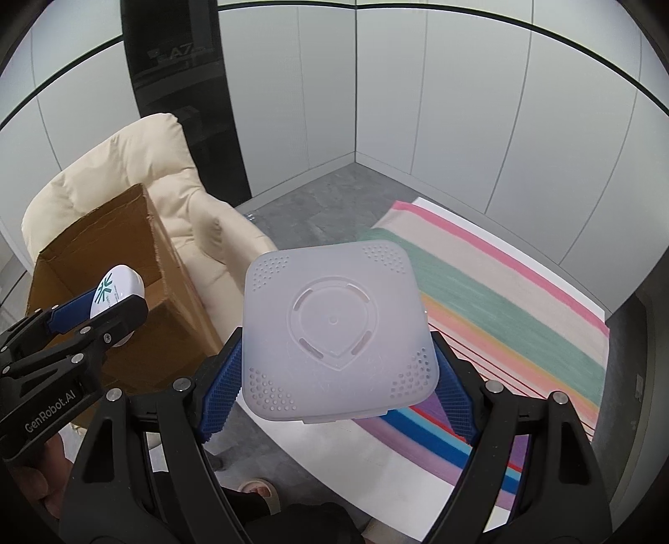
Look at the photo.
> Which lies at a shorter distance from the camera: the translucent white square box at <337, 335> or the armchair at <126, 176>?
The translucent white square box.
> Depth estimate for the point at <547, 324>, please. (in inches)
13.1in.
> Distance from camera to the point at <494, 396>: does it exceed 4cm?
Yep.
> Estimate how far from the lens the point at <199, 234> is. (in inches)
19.5in.
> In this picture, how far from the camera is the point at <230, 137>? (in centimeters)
95.9cm.
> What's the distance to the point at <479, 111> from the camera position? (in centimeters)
83.4cm.
